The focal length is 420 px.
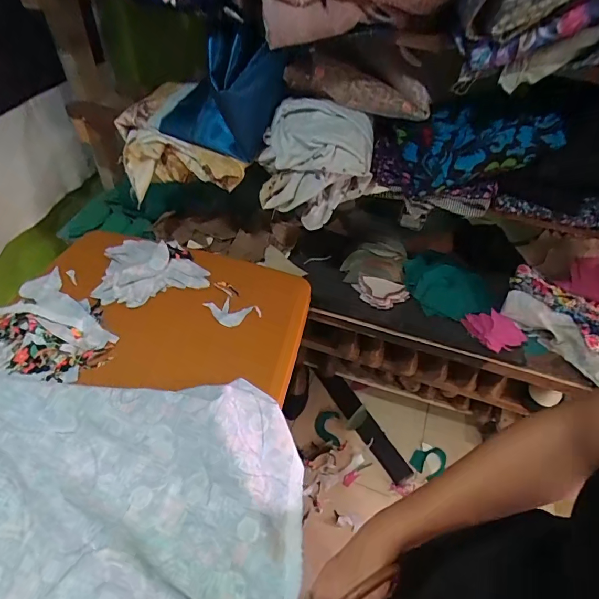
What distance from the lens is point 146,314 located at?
0.717 meters

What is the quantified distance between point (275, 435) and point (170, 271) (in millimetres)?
382

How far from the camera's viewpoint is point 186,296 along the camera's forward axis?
2.474 feet

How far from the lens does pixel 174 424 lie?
538 millimetres

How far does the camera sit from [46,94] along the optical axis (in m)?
0.908

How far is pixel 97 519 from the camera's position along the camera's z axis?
1.506 ft

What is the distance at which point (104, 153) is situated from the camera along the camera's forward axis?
3.302ft

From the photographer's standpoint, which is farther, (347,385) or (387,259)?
(347,385)

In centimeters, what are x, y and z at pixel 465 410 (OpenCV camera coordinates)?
(47.5, 31.9, 120.4)

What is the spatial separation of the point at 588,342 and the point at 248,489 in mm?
676

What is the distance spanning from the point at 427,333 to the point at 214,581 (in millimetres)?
577

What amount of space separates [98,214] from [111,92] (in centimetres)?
29.4

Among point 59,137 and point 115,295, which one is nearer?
point 115,295

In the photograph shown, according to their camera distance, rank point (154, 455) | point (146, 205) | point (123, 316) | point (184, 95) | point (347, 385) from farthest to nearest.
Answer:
point (347, 385), point (146, 205), point (184, 95), point (123, 316), point (154, 455)

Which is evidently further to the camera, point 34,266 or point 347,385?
point 347,385

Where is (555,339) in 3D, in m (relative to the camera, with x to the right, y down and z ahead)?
(0.513, 0.079, 0.844)

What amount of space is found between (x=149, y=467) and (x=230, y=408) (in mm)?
121

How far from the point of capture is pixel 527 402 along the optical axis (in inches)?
39.67

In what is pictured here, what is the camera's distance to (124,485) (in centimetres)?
51.2

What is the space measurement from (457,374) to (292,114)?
697mm

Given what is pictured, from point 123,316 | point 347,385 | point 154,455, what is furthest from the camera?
point 347,385

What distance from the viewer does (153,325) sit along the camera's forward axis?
2.317 feet

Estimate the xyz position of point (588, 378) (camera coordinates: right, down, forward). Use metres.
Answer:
(0.551, 0.152, 0.803)
